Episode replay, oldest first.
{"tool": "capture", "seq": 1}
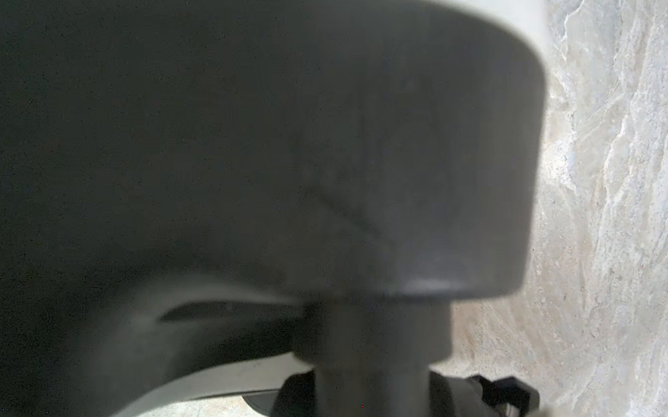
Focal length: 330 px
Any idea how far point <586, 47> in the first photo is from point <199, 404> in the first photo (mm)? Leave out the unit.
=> 469
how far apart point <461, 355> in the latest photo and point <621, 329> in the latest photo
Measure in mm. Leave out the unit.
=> 192
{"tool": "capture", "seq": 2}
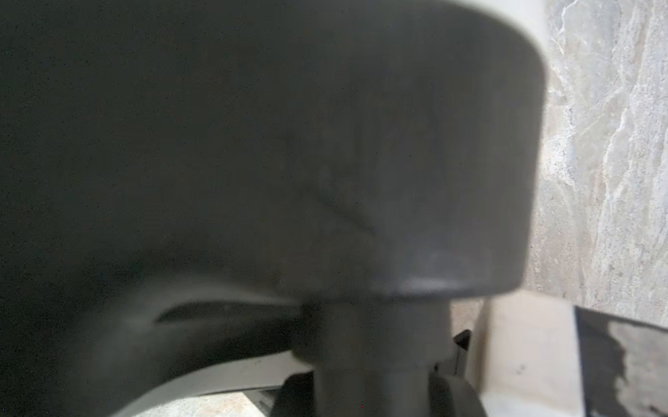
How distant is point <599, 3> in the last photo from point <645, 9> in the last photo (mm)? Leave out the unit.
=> 67
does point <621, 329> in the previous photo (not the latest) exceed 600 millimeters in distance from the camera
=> no
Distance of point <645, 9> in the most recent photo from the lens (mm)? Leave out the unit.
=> 356
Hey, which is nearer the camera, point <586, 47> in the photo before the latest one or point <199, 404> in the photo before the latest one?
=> point <199, 404> in the photo before the latest one
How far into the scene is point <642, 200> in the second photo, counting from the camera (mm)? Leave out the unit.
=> 328
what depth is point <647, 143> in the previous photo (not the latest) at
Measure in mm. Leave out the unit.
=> 343
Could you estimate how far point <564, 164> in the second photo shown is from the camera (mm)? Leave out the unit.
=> 313
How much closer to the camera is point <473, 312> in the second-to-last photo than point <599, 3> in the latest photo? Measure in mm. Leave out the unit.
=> 64
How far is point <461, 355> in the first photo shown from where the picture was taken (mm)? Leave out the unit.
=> 272
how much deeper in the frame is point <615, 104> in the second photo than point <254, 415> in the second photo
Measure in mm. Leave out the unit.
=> 99
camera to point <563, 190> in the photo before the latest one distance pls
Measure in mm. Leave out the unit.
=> 314
